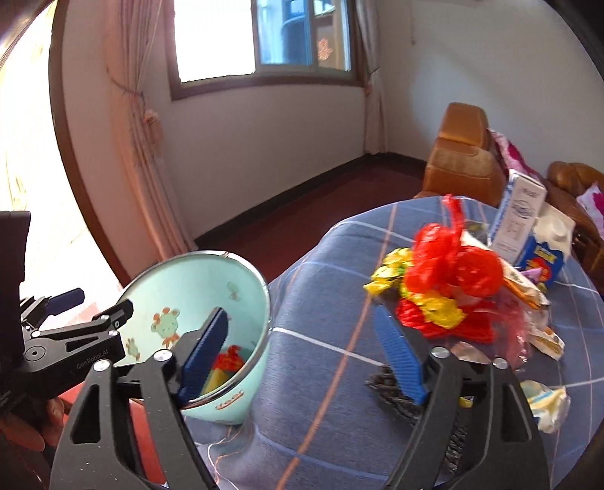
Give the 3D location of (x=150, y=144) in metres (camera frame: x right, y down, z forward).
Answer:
(-0.592, -0.410, 0.730)

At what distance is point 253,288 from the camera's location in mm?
293

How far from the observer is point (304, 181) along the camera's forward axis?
176.2cm

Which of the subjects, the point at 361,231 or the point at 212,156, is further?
the point at 212,156

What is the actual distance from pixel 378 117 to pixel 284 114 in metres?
1.205

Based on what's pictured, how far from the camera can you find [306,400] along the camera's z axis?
14.6 centimetres

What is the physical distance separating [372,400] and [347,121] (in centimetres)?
217.8

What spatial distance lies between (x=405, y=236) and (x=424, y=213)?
87mm

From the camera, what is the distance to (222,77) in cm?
93.4

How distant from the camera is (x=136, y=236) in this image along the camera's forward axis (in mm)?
917

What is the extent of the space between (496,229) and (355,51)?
2335mm

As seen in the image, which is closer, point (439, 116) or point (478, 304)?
point (478, 304)

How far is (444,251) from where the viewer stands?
156 millimetres

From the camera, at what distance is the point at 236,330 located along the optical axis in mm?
392

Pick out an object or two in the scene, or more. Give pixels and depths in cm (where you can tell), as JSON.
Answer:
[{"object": "blue box", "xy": [544, 260]}, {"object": "table", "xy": [321, 302], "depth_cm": 22.2}, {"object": "dark mesh scrubber", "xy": [396, 392]}, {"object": "crumpled wrapper", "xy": [547, 403]}, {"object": "milk carton", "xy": [521, 219]}]

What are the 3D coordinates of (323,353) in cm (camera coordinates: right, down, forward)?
(2.1, 8.8, 17.9)

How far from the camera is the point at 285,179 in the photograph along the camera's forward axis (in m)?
1.609

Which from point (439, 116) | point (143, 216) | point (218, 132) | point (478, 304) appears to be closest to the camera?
point (478, 304)
